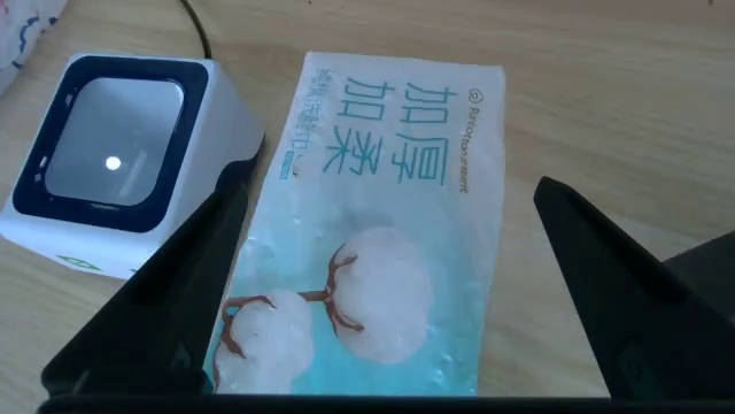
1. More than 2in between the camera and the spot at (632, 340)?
yep
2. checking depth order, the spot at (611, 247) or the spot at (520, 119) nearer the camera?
the spot at (611, 247)
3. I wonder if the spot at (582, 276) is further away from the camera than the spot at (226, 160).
nope
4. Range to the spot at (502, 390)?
6.3in
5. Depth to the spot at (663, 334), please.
2.9in
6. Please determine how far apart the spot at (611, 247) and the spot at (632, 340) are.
0.8in
